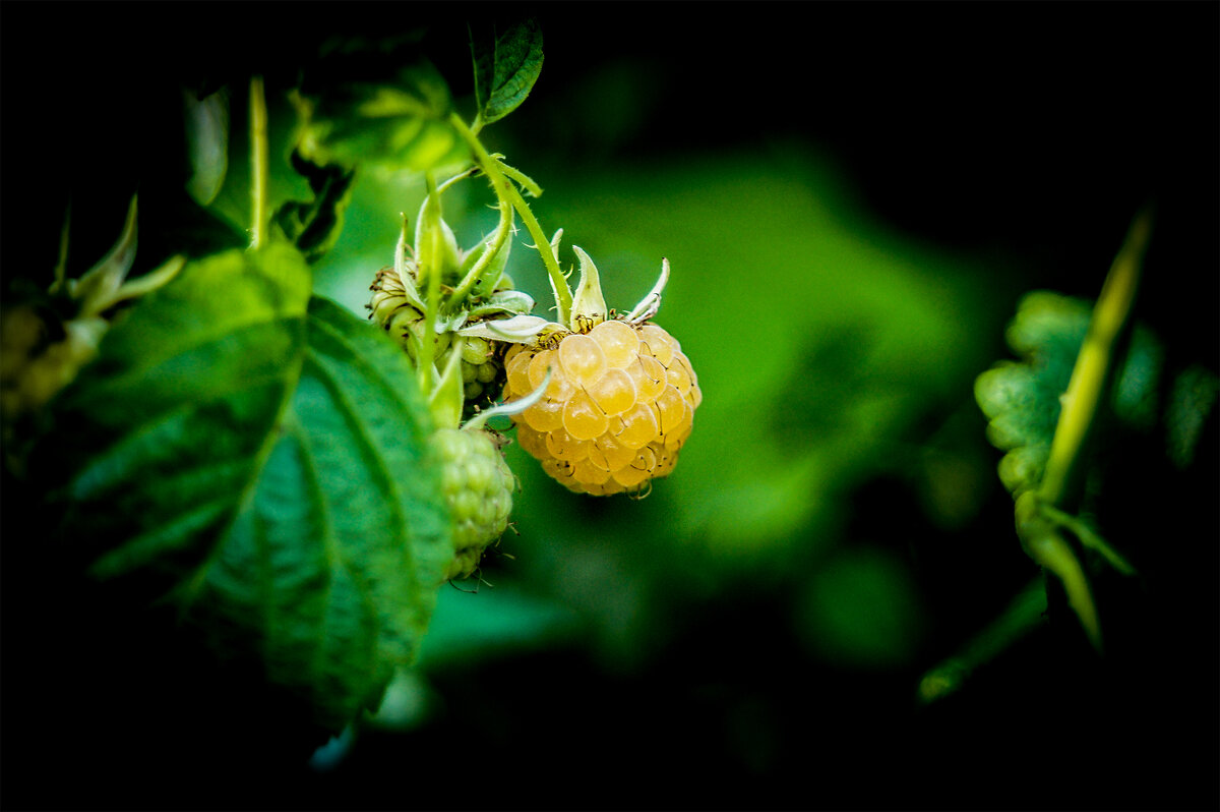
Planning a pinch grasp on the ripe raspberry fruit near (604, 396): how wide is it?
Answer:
Approx. 20 millimeters
